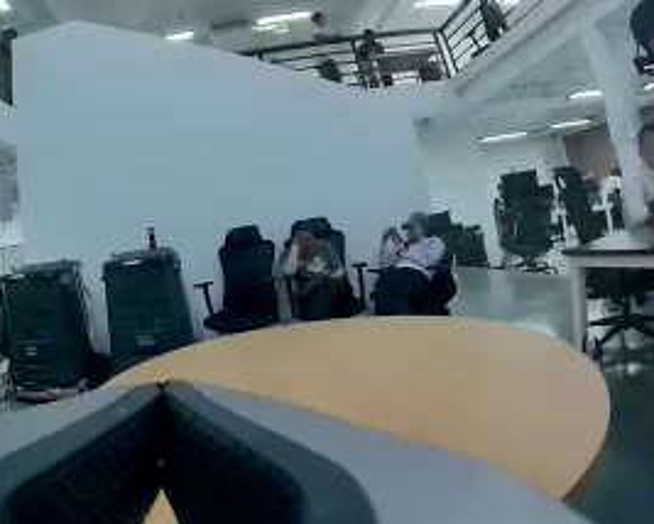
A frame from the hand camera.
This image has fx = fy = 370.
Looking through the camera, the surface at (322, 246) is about 114.9 in away.
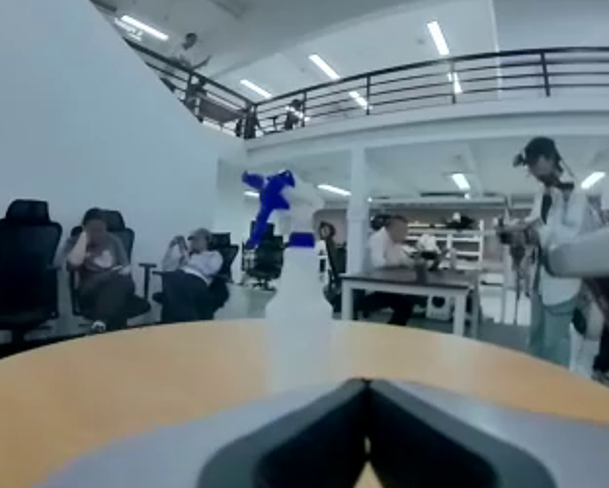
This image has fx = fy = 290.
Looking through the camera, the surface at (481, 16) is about 142.0 in away.
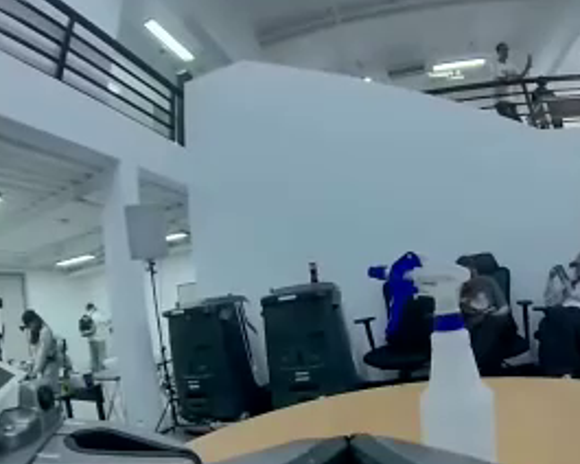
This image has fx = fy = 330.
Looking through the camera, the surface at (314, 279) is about 98.0 in away.
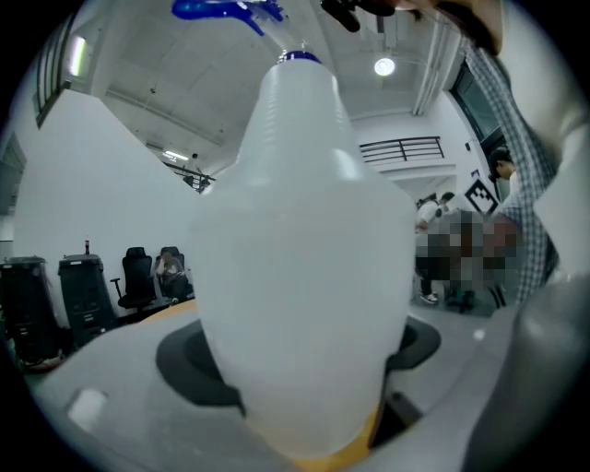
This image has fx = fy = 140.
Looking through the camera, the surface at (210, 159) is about 211.7 in away.
